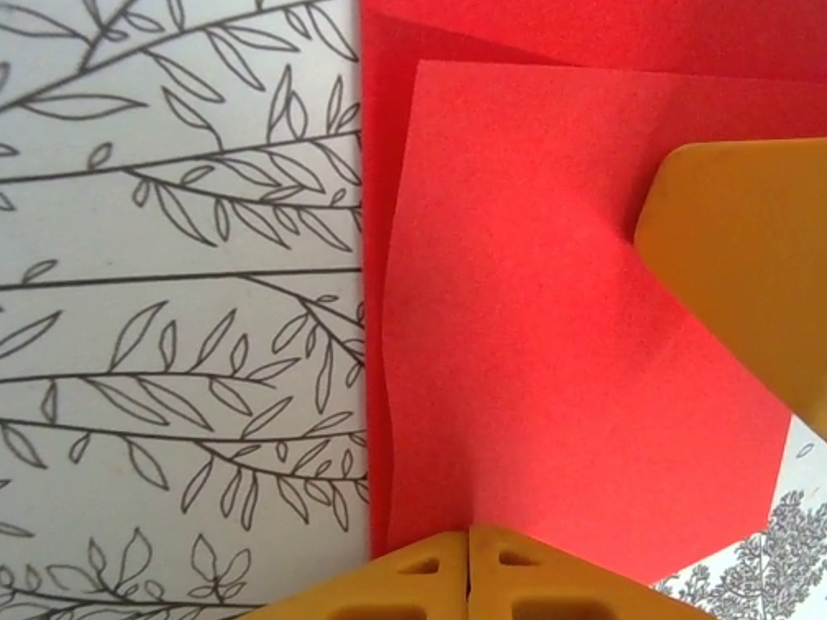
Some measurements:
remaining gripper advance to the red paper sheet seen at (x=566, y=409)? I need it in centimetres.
1.3
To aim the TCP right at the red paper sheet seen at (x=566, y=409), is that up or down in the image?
up
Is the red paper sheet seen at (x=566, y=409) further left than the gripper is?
nope
